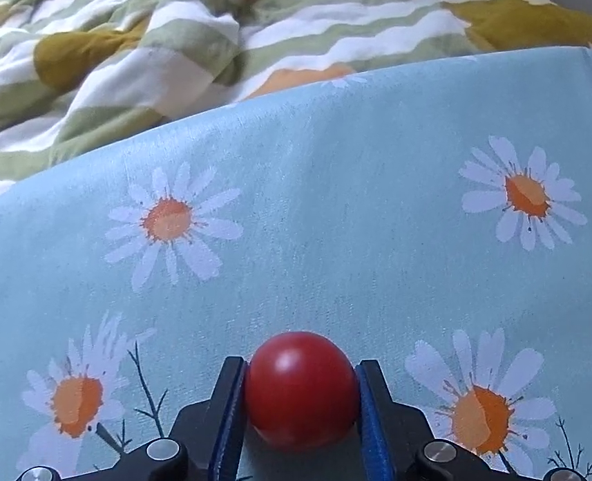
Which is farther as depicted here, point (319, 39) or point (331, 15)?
point (331, 15)

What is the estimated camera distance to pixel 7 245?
153 millimetres

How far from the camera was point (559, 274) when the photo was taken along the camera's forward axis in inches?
5.69

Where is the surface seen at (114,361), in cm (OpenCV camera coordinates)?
(-6.1, 4.0, 13.0)

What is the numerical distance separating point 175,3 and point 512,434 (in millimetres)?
561

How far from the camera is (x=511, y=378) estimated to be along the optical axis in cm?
12.5

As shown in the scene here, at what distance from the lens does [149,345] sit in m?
0.133

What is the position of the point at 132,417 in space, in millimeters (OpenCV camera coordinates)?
(-53, 56, 120)

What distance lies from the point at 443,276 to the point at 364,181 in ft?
0.160

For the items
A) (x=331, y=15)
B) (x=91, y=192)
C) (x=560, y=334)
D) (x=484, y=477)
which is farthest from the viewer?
(x=331, y=15)

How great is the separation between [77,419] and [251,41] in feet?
1.730

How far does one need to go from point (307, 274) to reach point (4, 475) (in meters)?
0.133

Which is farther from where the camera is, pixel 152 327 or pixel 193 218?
pixel 193 218

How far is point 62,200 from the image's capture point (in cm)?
16.4

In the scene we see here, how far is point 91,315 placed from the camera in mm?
138

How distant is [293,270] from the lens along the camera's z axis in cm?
14.7

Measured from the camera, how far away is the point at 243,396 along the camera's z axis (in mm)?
105
